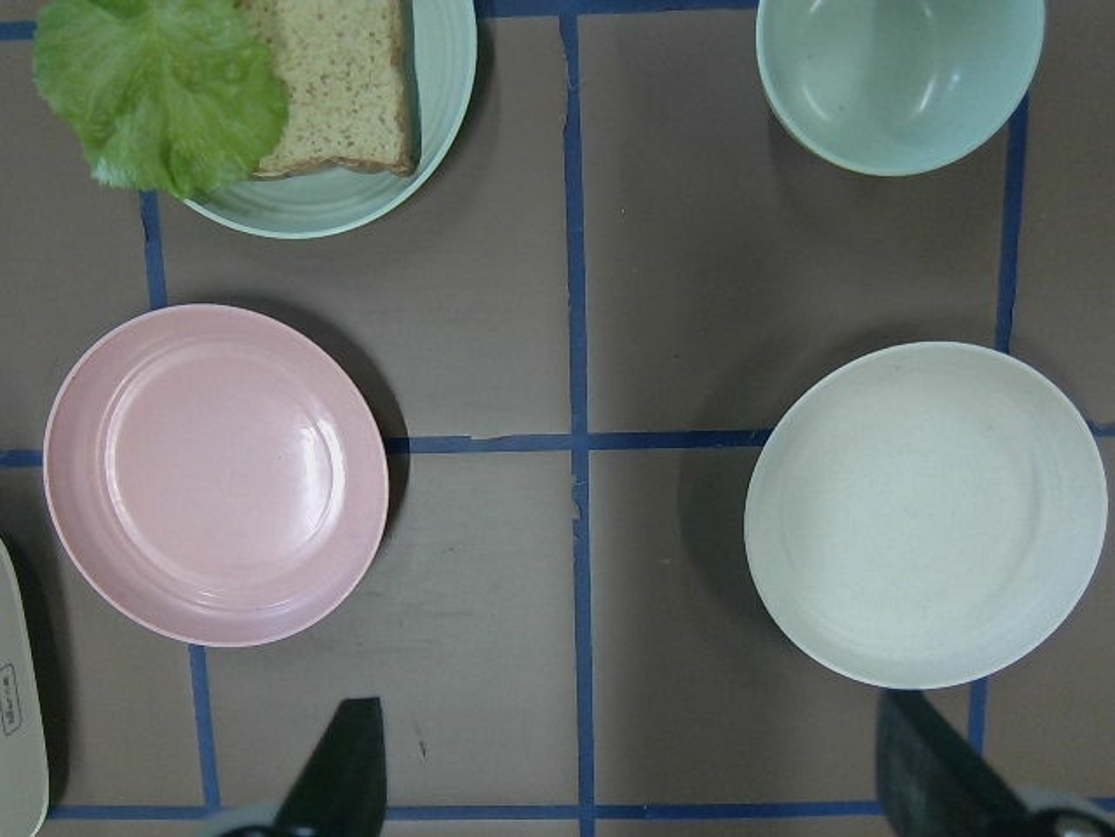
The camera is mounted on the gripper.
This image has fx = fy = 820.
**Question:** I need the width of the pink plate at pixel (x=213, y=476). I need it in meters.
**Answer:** roughly 0.204 meters

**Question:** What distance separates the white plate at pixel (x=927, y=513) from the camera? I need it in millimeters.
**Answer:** roughly 481 millimeters

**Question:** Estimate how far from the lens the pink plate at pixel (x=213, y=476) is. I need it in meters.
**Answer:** roughly 0.494 meters

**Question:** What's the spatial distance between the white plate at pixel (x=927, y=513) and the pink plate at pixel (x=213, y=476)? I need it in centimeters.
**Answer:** roughly 42.8 centimeters

